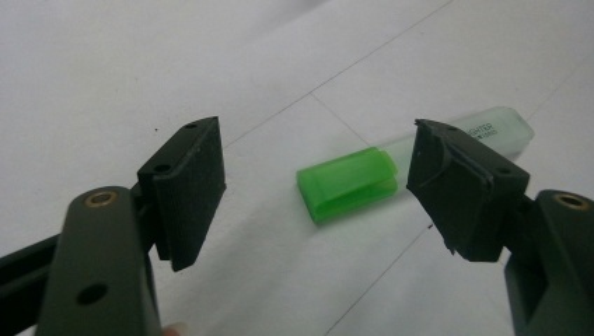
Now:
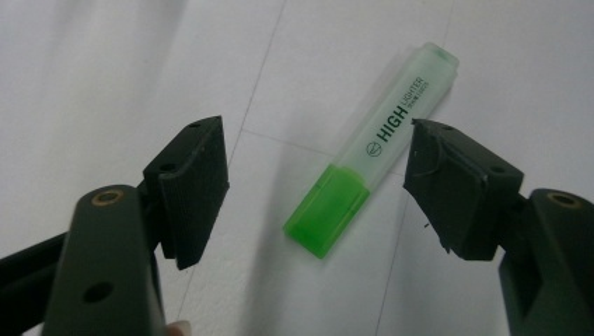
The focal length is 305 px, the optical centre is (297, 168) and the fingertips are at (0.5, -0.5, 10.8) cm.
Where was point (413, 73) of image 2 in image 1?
[486, 119]
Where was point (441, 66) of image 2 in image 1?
[516, 127]
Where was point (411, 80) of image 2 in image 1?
[481, 122]
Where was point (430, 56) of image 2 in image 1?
[507, 115]
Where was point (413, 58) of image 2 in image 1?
[490, 110]
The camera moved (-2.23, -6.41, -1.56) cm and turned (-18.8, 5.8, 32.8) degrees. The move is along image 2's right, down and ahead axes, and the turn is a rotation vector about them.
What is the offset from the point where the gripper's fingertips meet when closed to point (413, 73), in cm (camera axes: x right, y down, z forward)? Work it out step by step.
Same point in image 1: (486, 119)
Lens distortion: small
With the camera's turn undone = (486, 119) rotated by (18.8, -5.8, -32.8) degrees = (383, -86)
Parallax in y = -86 - 73 = -159 px
Pixels from centre = -86 - 168 = -254 px
Depth = (focal length × move down - pixels from centre × move ahead) / parallax = (305 × (-6.41) - (-254) × (-1.56)) / (-159) = (-1955.05 - 396.24) / (-159) = -2351.29 / (-159) = 14.8 cm
Right of the camera = (x - centre x) × depth / focal length = (413 - 297) × 14.8 / 305 = 5.6 cm
Down from the camera = (y - centre y) × depth / focal length = (73 - 168) × 14.8 / 305 = -4.6 cm
From the fingertips = (right, down, depth) - fingertips = (5.6, -4.6, 14.8) - (0.5, -0.5, 10.8) = (5.1, -4.1, 4.0) cm
Between the fingers? no
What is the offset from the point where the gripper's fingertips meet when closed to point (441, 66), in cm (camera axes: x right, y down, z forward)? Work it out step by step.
Same point in image 1: (516, 127)
Lens distortion: small
With the camera's turn undone = (516, 127) rotated by (18.8, -5.8, -32.8) degrees = (415, -94)
Parallax in y = -94 - 66 = -160 px
Pixels from centre = -94 - 168 = -262 px
Depth = (focal length × move down - pixels from centre × move ahead) / parallax = (305 × (-6.41) - (-262) × (-1.56)) / (-160) = (-1955.05 - 408.72) / (-160) = -2363.77 / (-160) = 14.8 cm
Right of the camera = (x - centre x) × depth / focal length = (441 - 297) × 14.8 / 305 = 7.0 cm
Down from the camera = (y - centre y) × depth / focal length = (66 - 168) × 14.8 / 305 = -4.9 cm
From the fingertips = (right, down, depth) - fingertips = (7.0, -4.9, 14.8) - (0.5, -0.5, 10.8) = (6.5, -4.4, 4.0) cm
Between the fingers? no
